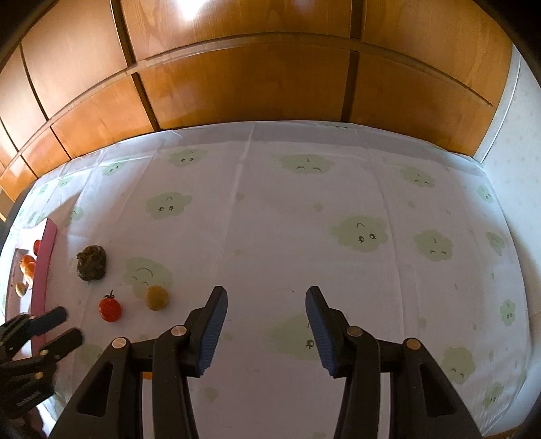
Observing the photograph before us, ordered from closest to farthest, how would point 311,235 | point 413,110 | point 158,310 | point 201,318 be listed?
point 201,318, point 158,310, point 311,235, point 413,110

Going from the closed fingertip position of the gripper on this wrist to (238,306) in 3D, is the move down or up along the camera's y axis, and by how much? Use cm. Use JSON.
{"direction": "down", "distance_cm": 2.6}

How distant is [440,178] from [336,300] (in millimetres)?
287

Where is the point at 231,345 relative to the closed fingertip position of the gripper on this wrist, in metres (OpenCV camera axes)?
(-0.030, 0.057, 0.029)

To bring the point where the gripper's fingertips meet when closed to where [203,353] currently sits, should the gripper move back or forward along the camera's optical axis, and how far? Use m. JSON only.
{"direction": "back", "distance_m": 0.061}

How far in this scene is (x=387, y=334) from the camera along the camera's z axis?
151mm

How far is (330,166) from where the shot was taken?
26.0 centimetres

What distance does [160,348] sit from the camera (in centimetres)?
6.2

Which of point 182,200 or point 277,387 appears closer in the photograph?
point 277,387

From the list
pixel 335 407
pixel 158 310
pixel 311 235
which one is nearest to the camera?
pixel 335 407

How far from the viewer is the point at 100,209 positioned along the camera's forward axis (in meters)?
0.25

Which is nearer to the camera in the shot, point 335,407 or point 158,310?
point 335,407

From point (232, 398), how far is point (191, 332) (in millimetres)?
112

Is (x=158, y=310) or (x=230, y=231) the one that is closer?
(x=158, y=310)

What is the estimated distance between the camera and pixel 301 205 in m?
0.23

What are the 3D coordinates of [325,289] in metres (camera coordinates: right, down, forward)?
(0.054, 0.049, 0.179)

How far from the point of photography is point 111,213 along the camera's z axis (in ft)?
0.79

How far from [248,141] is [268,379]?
30.6 cm

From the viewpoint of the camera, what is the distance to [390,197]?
230 millimetres

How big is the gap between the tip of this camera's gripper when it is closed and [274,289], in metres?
0.06

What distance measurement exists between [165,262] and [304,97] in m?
0.33

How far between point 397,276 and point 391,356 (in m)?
0.14

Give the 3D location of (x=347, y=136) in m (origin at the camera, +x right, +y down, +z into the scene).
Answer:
(0.134, -0.162, 0.295)

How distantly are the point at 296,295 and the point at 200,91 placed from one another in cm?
36.1

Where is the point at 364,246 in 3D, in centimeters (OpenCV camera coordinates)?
(10.2, 1.1, 19.9)

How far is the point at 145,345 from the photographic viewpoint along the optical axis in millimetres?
66

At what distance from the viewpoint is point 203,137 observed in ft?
1.02
